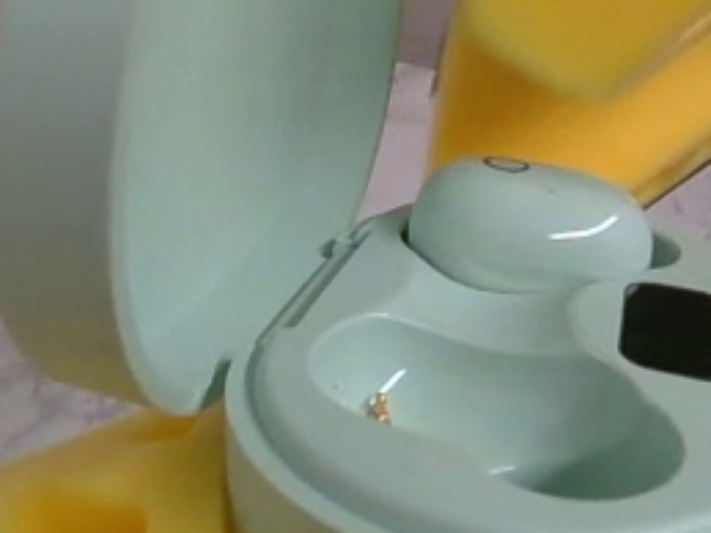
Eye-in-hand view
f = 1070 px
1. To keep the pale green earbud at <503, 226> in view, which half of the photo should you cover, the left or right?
left
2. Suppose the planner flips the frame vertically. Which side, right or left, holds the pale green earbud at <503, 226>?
right
